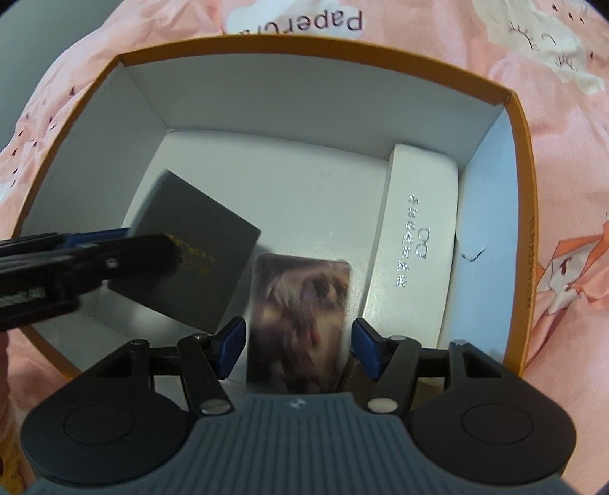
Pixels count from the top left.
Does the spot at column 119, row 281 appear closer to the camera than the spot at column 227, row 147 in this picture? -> Yes
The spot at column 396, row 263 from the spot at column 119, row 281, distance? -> 162 mm
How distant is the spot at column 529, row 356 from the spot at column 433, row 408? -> 139 mm
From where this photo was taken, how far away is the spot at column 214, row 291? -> 163 mm
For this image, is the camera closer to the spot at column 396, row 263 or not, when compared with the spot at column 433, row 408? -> No
